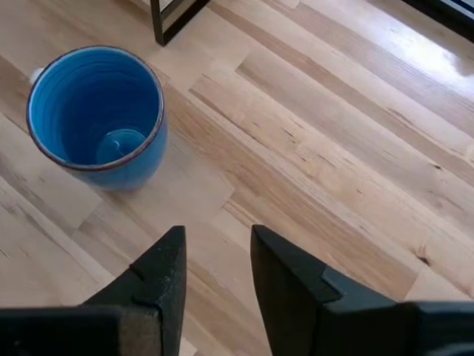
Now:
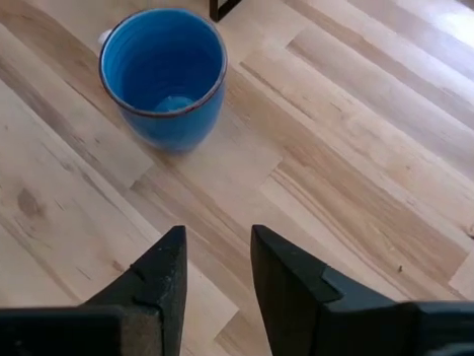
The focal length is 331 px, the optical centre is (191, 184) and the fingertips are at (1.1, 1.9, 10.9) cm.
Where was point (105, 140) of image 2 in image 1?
[50, 179]
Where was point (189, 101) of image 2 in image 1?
[134, 139]
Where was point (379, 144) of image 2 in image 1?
[330, 169]
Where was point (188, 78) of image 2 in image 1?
[129, 112]
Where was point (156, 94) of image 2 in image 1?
[99, 130]
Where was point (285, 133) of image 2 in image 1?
[236, 162]
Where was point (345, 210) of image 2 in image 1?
[300, 238]
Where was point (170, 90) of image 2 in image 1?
[112, 125]
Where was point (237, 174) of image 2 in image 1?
[189, 208]
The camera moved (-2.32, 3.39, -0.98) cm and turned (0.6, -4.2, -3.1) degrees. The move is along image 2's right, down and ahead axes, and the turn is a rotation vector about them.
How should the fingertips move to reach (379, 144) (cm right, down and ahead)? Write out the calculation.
Match in image 1: (330, 169)
Lens distortion: small
Without the rotation = (330, 169) rotated by (-0.6, 4.2, 3.1) degrees = (360, 180)
Shift in y = 180 − 144 = 36 px
Pixels from centre = 180 − 184 = -4 px
Depth = (focal length × move down − pixels from centre × move ahead) ÷ shift = (331 × 3.39 − (-4) × (-0.98)) ÷ 36 = (1122.09 − 3.92) ÷ 36 = 1118.17 ÷ 36 = 31.1 cm
Right of the camera = (x − centre x) × depth ÷ focal length = (379 − 191) × 31.1 ÷ 331 = 17.7 cm
Down from the camera = (y − centre y) × depth ÷ focal length = (144 − 184) × 31.1 ÷ 331 = -3.8 cm
Offset = (right, down, depth) − fingertips = (17.7, -3.8, 31.1) − (1.1, 1.9, 10.9) = (16.6, -5.7, 20.2) cm
Between the fingers? no
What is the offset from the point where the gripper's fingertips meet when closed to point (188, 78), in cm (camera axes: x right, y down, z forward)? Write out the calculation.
Match in image 1: (129, 112)
Lens distortion: small
Without the rotation = (129, 112) rotated by (-0.6, 4.2, 3.1) degrees = (158, 114)
Shift in y = 114 − 78 = 36 px
Pixels from centre = 114 − 184 = -70 px
Depth = (focal length × move down − pixels from centre × move ahead) ÷ shift = (331 × 3.39 − (-70) × (-0.98)) ÷ 36 = (1122.09 − 68.6) ÷ 36 = 1053.49 ÷ 36 = 29.3 cm
Right of the camera = (x − centre x) × depth ÷ focal length = (188 − 191) × 29.3 ÷ 331 = -0.3 cm
Down from the camera = (y − centre y) × depth ÷ focal length = (78 − 184) × 29.3 ÷ 331 = -9.4 cm
Offset = (right, down, depth) − fingertips = (-0.3, -9.4, 29.3) − (1.1, 1.9, 10.9) = (-1.4, -11.3, 18.4) cm
Between the fingers? no
